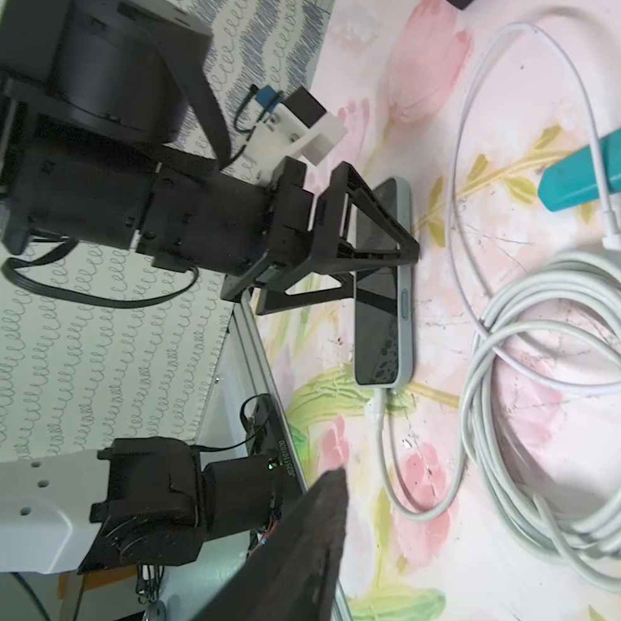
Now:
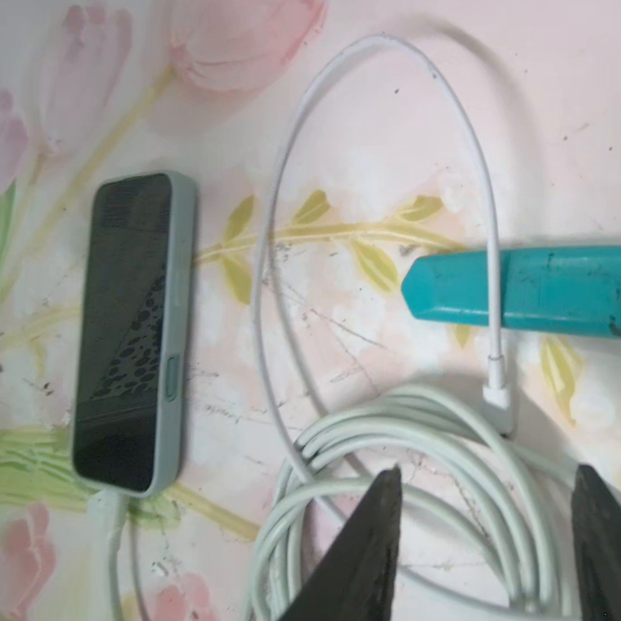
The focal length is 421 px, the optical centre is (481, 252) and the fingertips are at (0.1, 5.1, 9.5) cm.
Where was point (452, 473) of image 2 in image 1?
[584, 301]
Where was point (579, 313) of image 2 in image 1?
out of view
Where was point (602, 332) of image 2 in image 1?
out of view
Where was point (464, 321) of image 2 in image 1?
[584, 199]
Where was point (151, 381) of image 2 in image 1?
[393, 310]
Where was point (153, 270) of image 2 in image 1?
[390, 239]
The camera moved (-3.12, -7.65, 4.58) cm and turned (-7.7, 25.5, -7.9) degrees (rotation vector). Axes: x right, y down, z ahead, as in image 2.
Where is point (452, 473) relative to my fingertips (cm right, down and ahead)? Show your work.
Match in image 1: (584, 301)
Lens distortion: small
With the camera's turn undone = (584, 301) rotated by (7.7, -25.5, 7.9) degrees = (390, 244)
Shift in y = 244 − 473 = -229 px
Pixels from centre = 244 − 252 = -8 px
Depth = (focal length × move down − pixels from centre × move ahead) / shift = (421 × (-7.65) − (-8) × 4.58) / (-229) = (-3220.65 − (-36.64)) / (-229) = -3184.01 / (-229) = 13.9 cm
Right of the camera ≈ -0.9 cm
Down from the camera ≈ 6.8 cm
Offset = (right, down, depth) − fingertips = (-0.9, 6.8, 13.9) − (0.1, 5.1, 9.5) = (-1.0, 1.7, 4.4) cm
Is that point where the fingertips would close? no
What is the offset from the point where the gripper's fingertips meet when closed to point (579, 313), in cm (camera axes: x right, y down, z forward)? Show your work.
Match in image 1: out of view, so can't triangulate
Depth by eye ≈ 13.9 cm
Right of the camera = (x − centre x) × depth / focal length = (579 − 481) × 13.9 / 421 = 3.2 cm
Down from the camera = (y − centre y) × depth / focal length = (313 − 252) × 13.9 / 421 = 2.0 cm
Offset = (right, down, depth) − fingertips = (3.2, 2.0, 13.9) − (0.1, 5.1, 9.5) = (3.1, -3.1, 4.4) cm
Is that point where the fingertips would close? no
